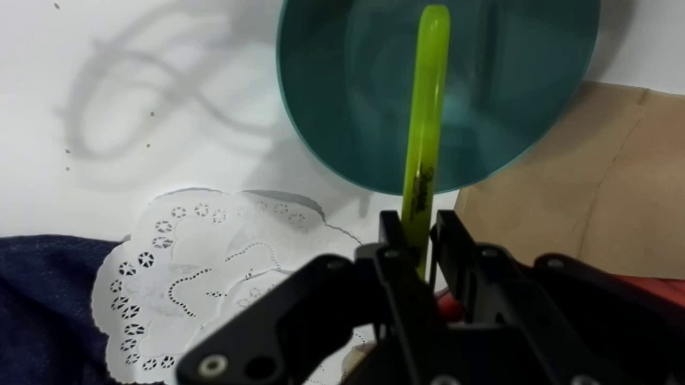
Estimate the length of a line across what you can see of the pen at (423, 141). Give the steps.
Physical size ≈ 1.2 cm
Edge pixels: (408, 140), (439, 143)
Apparent size = √((439 - 408)² + (143 - 140)²) = 31 px
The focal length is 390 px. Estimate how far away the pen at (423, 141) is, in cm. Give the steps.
Depth = focal length · physical size / apparent size = 390 · 1.2 / 31 = 15.1 cm
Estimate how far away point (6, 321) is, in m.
0.313
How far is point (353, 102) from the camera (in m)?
0.268
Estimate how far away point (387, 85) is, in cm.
27.4
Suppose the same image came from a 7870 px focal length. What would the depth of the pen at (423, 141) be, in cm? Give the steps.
Depth = focal length · physical size / apparent size = 7870 · 1.2 / 31 = 304.6 cm
